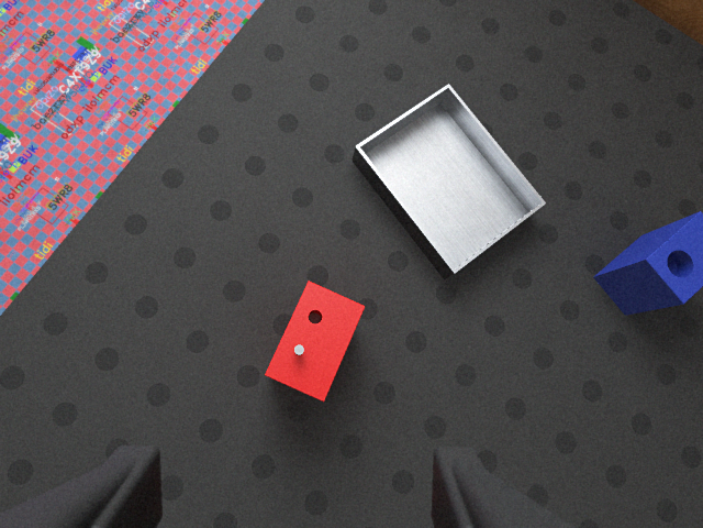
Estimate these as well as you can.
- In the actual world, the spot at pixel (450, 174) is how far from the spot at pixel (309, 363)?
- about 9.3 inches
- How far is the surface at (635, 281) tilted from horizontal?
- about 90°
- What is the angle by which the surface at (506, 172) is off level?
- about 90°
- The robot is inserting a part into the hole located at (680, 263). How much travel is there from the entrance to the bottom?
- about 0.7 inches
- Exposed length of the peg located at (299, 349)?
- about 0.5 inches
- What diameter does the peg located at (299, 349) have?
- about 0.3 inches
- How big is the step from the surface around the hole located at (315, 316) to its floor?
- about 0.7 inches
